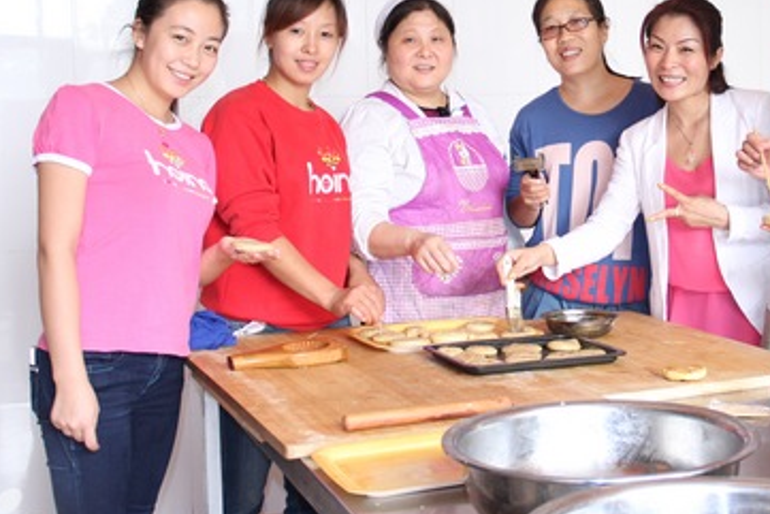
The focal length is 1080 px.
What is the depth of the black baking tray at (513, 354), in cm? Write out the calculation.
Endpoints: (437, 361), (617, 347)
True span: about 29.6 cm
Apparent span = sqrt((617 - 437)^2 + (361 - 347)^2) = 181 px
Depth = focal length * true span / apparent span = 1080 * 29.6 / 181 = 176.6 cm
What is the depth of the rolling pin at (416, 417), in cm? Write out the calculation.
Endpoints: (341, 424), (511, 403)
True span: about 23.0 cm
Apparent span = sqrt((511 - 341)^2 + (424 - 403)^2) = 171 px
Depth = focal length * true span / apparent span = 1080 * 23.0 / 171 = 145.3 cm
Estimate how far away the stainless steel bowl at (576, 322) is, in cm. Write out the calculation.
Endpoints: (544, 319), (615, 319)
True span: about 13.4 cm
Apparent span = 615 - 544 = 71 px
Depth = focal length * true span / apparent span = 1080 * 13.4 / 71 = 203.8 cm
